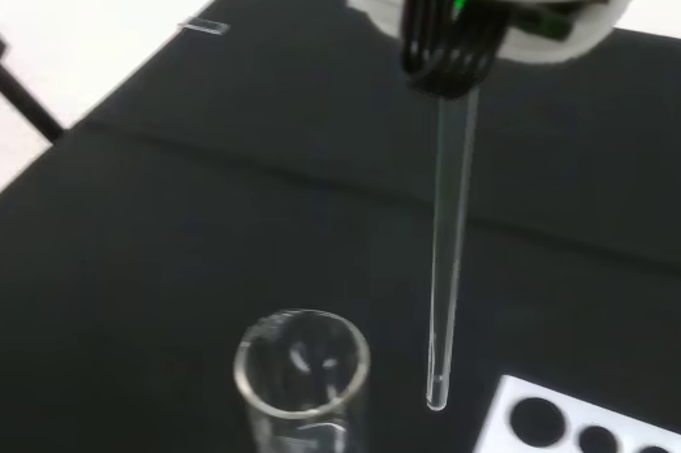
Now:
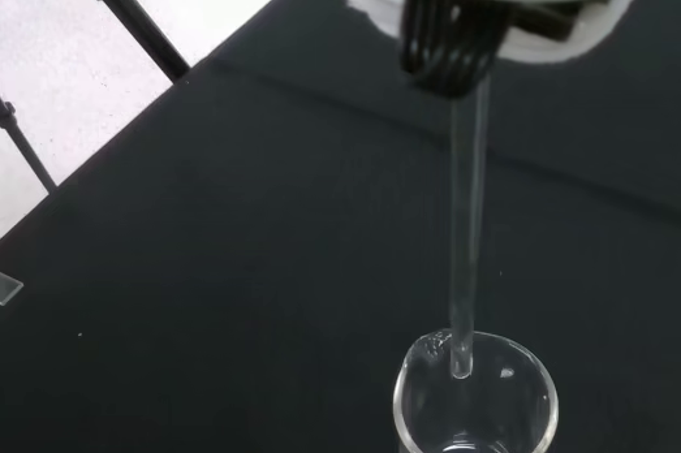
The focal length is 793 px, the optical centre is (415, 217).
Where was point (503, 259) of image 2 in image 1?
[346, 268]
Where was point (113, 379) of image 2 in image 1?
[4, 396]
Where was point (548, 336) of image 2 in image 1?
[384, 325]
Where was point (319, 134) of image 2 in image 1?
[185, 178]
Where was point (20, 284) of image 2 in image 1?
out of view
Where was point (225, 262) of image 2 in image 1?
[102, 291]
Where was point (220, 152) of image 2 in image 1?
[95, 200]
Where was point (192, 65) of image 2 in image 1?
[66, 128]
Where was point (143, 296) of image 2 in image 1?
[28, 325]
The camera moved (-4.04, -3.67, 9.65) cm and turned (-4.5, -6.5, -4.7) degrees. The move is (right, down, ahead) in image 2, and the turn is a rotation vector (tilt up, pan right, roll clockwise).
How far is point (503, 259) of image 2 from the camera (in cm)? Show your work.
In image 1: (346, 268)
Lens distortion: small
With the camera's turn undone = (346, 268) rotated by (4.5, 6.5, 4.7) degrees = (435, 203)
Parallax in x = 435 − 503 = -68 px
Pixels from centre = 435 − 415 = 20 px
Depth = (focal length × move right − pixels from centre × move ahead) / parallax = (793 × (-4.04) − 20 × 9.65) / (-68) = (-3203.72 − 193) / (-68) = -3396.72 / (-68) = 50.0 cm
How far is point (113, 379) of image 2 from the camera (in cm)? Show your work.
In image 1: (4, 396)
Lens distortion: small
With the camera's turn undone = (4, 396) rotated by (4.5, 6.5, 4.7) degrees = (107, 296)
Parallax in y = 296 − 379 = -83 px
Pixels from centre = 296 − 217 = 79 px
Depth = (focal length × move down − pixels from centre × move ahead) / parallax = (793 × (-3.67) − 79 × 9.65) / (-83) = (-2910.31 − 762.35) / (-83) = -3672.66 / (-83) = 44.2 cm
